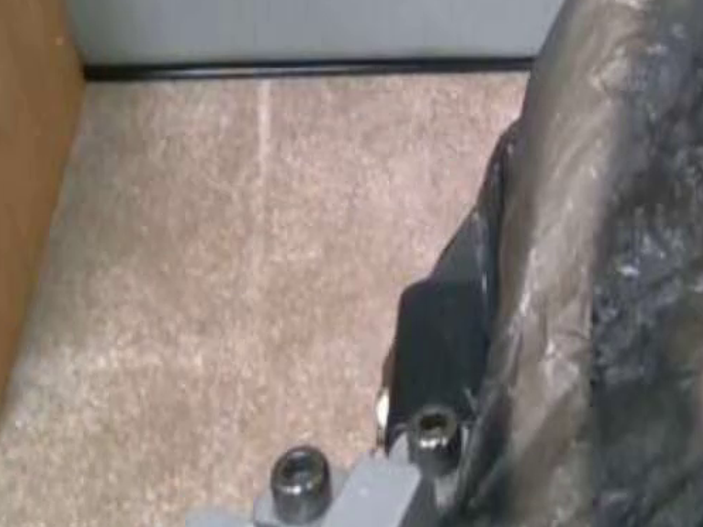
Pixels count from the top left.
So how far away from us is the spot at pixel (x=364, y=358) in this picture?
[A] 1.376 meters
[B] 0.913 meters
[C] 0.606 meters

C

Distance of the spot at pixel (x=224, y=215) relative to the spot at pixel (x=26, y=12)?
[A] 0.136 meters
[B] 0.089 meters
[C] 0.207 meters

C

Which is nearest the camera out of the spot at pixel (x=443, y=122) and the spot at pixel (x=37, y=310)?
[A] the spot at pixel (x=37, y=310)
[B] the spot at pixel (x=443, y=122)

A

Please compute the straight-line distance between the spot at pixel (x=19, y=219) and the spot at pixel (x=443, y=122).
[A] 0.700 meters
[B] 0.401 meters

B

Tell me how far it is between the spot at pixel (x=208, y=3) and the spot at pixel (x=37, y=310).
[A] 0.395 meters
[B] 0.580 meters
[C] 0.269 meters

C

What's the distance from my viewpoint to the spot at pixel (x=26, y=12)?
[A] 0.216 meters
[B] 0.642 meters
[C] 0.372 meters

B

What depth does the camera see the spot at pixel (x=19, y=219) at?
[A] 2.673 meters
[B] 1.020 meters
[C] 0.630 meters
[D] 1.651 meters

C

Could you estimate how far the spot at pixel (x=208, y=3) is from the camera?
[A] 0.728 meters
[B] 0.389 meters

A

